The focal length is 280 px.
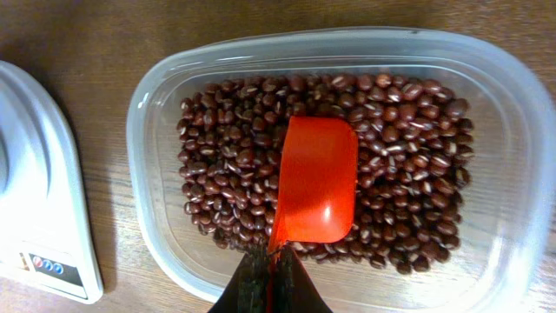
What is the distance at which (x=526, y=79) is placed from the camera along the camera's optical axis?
13.5cm

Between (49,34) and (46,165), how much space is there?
108 mm

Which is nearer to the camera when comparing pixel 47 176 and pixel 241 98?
pixel 241 98

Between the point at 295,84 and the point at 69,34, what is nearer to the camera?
the point at 295,84

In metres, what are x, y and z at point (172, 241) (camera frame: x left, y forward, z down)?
(0.083, 0.226, 0.069)

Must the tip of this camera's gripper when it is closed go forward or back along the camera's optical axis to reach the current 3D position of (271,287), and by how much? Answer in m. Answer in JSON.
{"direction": "back", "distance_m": 0.020}

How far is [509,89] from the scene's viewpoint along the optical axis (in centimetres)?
13.7

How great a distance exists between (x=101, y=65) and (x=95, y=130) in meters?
0.055

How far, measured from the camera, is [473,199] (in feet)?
0.510

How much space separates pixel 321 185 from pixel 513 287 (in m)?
0.144

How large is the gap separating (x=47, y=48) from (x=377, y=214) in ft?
0.934

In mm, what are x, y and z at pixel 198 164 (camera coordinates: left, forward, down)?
(38, 141, 4)

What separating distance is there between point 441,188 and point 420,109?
0.034 metres

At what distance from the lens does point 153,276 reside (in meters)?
0.251

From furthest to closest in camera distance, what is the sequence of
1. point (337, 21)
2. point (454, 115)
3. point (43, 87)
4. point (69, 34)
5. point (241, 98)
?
point (43, 87), point (69, 34), point (337, 21), point (241, 98), point (454, 115)

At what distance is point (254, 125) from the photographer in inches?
5.05

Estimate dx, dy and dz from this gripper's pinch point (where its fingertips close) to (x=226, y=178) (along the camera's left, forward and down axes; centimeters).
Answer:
(2.4, 4.3, -2.4)

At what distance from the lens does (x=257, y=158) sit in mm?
130

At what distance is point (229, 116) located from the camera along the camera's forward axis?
133mm

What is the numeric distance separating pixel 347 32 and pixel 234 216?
0.383 ft

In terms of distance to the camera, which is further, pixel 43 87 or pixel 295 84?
pixel 43 87

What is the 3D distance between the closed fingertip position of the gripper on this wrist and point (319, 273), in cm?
11.6

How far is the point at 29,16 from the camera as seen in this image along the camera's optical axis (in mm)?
233

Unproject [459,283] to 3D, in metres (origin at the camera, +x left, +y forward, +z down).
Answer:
(-0.111, 0.168, 0.077)

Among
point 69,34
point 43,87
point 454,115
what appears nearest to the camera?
point 454,115

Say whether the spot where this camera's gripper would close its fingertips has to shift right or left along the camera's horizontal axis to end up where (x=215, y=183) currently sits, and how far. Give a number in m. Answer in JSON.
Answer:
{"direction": "left", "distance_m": 0.030}

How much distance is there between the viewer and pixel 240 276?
7.0 cm
